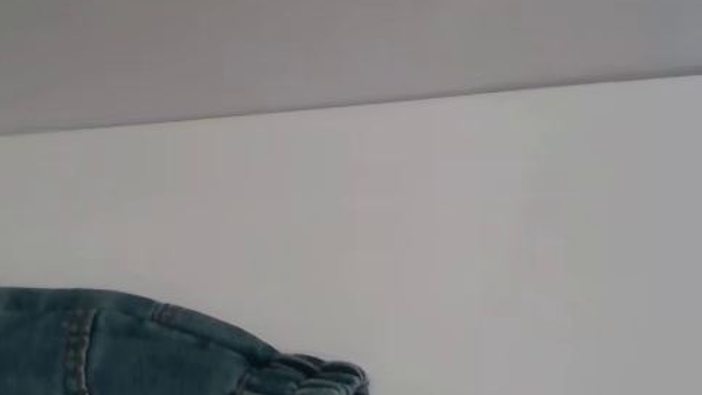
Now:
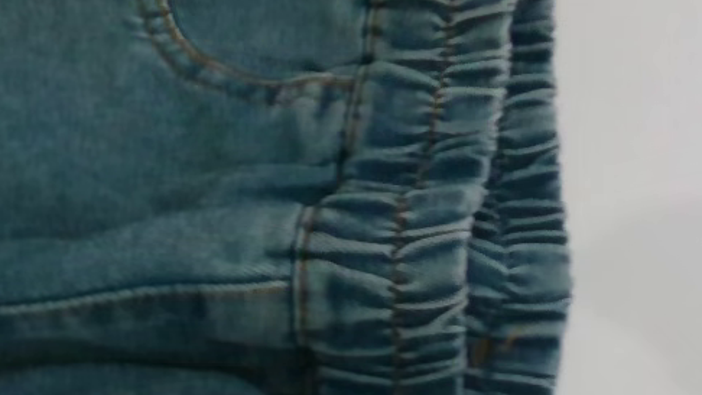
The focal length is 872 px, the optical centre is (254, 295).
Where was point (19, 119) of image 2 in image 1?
out of view
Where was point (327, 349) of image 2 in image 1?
out of view
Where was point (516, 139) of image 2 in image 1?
out of view
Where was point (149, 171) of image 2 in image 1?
out of view
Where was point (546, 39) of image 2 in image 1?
out of view
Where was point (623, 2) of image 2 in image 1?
out of view
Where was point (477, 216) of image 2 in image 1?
out of view
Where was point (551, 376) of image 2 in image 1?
out of view
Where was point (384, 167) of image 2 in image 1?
out of view
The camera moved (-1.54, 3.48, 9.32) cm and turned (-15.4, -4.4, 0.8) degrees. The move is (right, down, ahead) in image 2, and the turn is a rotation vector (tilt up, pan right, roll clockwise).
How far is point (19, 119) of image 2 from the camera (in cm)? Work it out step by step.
Same point in image 1: out of view, so can't triangulate
Depth ≈ 29.8 cm
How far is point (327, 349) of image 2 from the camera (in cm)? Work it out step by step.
Same point in image 1: out of view, so can't triangulate
Depth ≈ 22.9 cm
